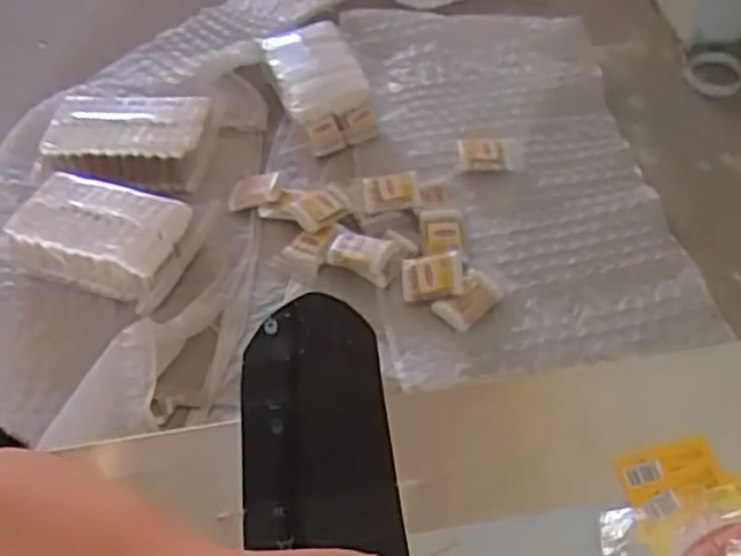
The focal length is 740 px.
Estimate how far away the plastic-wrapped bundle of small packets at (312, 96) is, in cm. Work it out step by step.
Endpoints: (298, 28), (344, 147)
Physical span: about 19.2 cm
Span in the image = sqrt((344 - 298)^2 + (147 - 28)^2) = 128 px
Distance = focal length * physical span / span in the image = 740 * 19.2 / 128 = 111.0 cm
